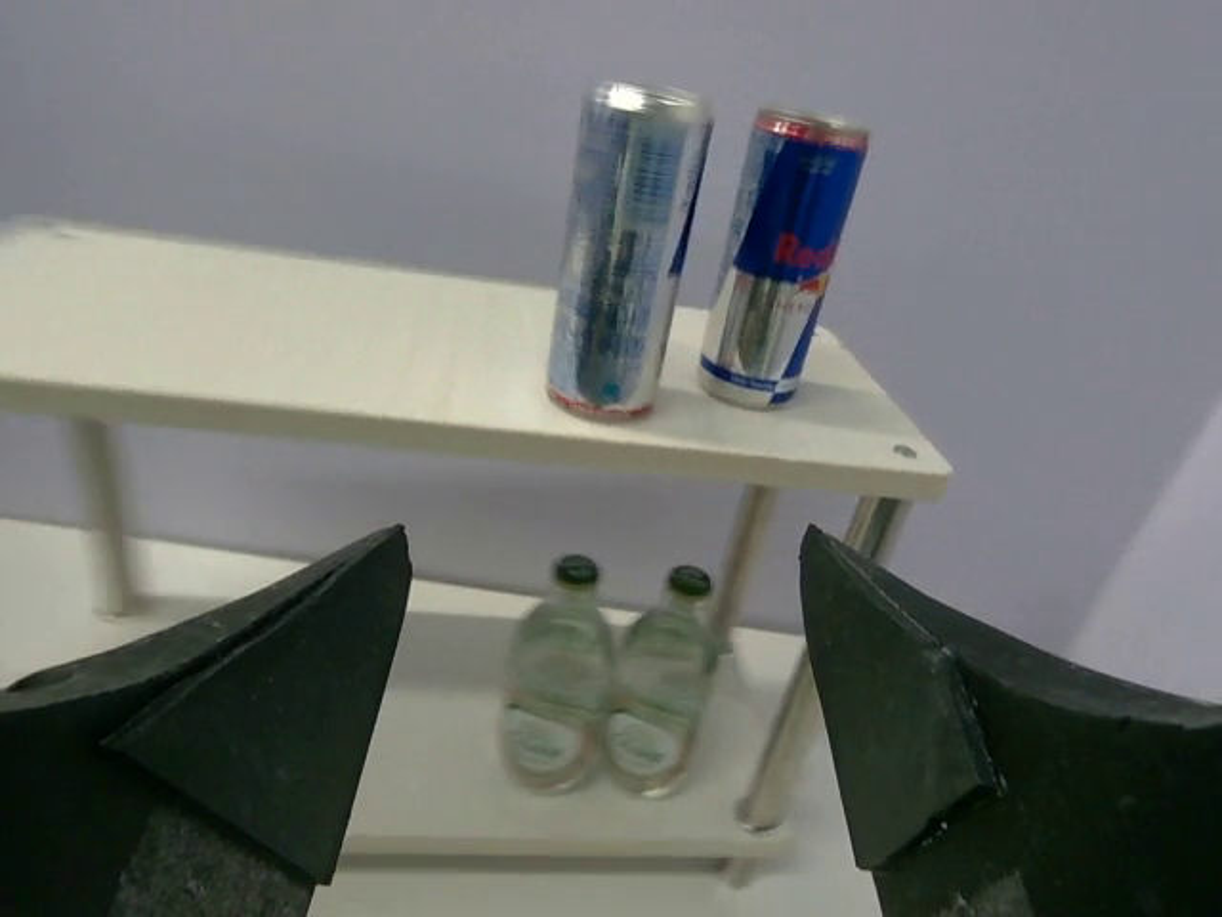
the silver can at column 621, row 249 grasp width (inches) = 2.0
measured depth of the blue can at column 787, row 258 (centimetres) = 34.5
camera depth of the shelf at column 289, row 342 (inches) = 13.7
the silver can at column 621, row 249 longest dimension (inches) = 5.4
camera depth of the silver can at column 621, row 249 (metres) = 0.304
